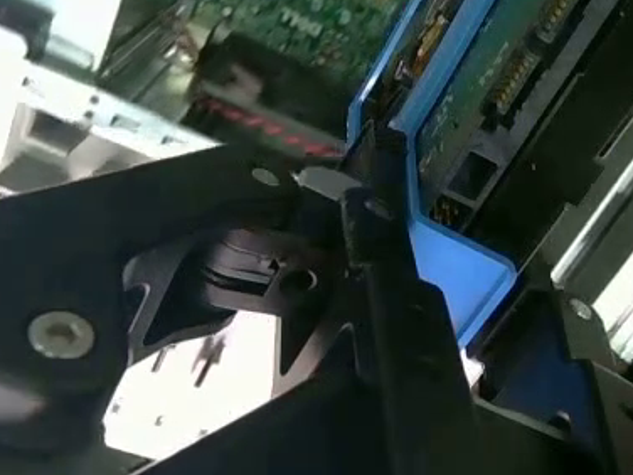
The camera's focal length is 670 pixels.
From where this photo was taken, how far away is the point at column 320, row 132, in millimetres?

Close to 311mm.

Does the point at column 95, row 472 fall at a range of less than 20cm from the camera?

yes

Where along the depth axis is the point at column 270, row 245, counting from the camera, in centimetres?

It's about 11.1cm away.

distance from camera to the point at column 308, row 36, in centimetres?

I'd say 42.7cm.

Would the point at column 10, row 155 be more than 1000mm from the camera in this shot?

no

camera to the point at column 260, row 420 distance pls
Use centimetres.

Maybe 7.7cm.

